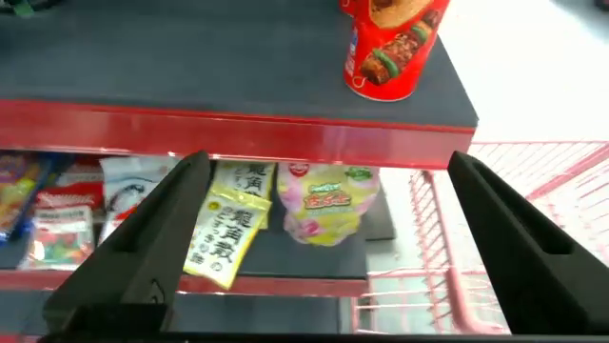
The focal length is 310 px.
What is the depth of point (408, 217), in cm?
127.3
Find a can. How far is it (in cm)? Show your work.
Pixel: (394, 32)
Edges: (351, 38), (428, 53)
Size in the image = sqrt((428 - 351)^2 + (53 - 38)^2) = 78 px
Real size: about 5.9 cm
Distance from the camera = focal length * real size / size in the image = 310 * 5.9 / 78 = 23.4 cm
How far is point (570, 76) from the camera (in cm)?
203.5
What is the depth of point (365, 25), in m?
0.225
